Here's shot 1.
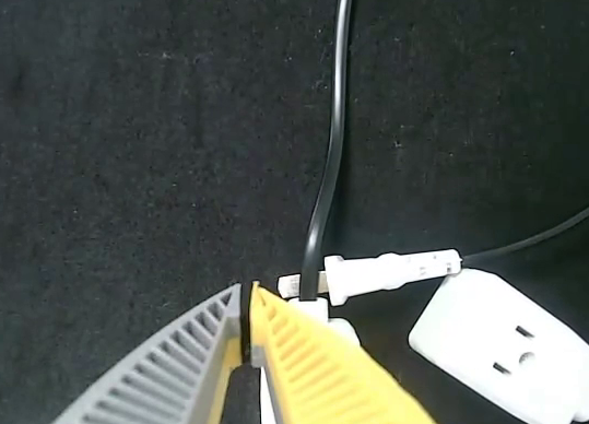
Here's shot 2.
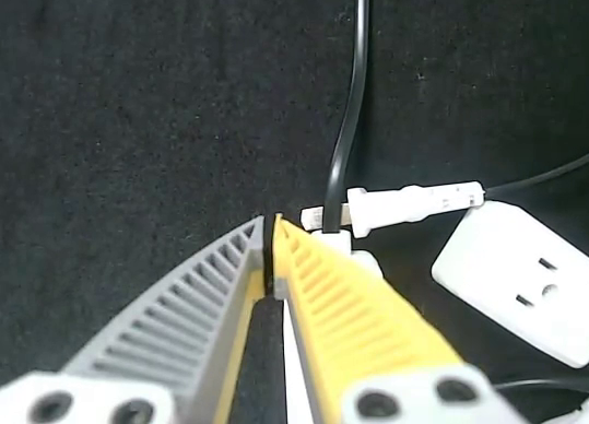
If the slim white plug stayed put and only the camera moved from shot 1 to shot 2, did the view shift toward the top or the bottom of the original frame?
The bottom
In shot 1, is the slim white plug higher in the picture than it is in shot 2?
No
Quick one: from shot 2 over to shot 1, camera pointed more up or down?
Up
